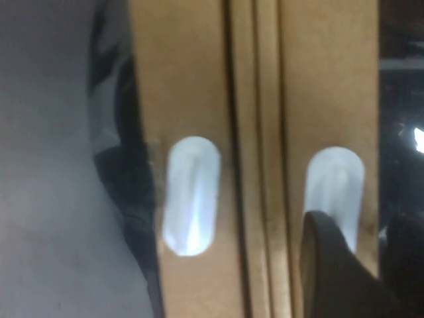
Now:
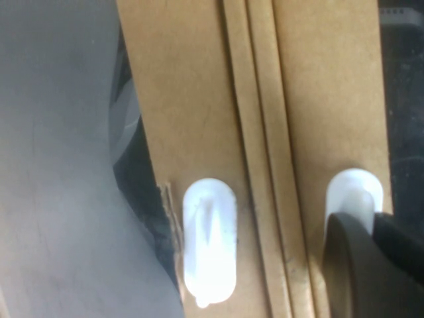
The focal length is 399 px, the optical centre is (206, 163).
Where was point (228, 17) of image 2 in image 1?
out of view
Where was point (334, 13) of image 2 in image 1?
out of view
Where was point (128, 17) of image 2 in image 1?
out of view
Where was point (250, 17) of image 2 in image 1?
out of view
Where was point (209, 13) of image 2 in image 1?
out of view
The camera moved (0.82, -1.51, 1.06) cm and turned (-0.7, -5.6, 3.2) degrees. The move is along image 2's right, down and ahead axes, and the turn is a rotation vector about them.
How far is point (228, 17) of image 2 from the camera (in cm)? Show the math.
Same point in image 1: out of view, so can't triangulate
Estimated depth ≈ 11.5 cm
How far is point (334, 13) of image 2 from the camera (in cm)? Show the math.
Same point in image 1: out of view, so can't triangulate
Estimated depth ≈ 11.3 cm
